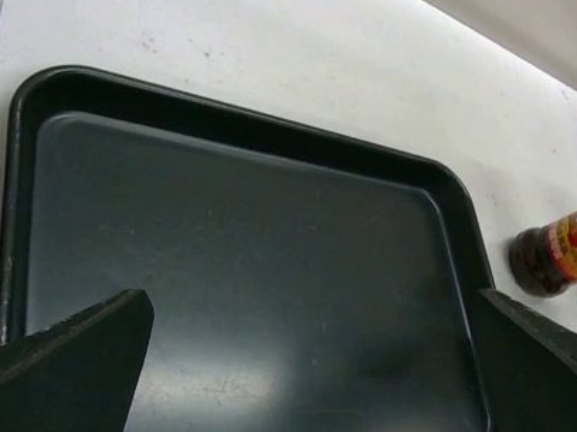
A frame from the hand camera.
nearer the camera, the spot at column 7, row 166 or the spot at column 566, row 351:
the spot at column 566, row 351
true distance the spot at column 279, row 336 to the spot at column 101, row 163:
14.2 cm
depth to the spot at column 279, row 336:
32.9 cm
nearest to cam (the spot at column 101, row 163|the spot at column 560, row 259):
the spot at column 101, row 163
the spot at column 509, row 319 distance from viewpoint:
11.7 cm
